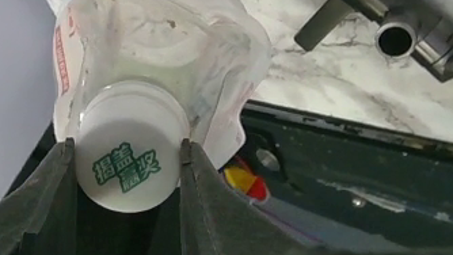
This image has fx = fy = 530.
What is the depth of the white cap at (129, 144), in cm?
15.0
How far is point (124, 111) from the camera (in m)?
0.142
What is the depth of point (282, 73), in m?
0.461
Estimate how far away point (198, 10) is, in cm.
18.3
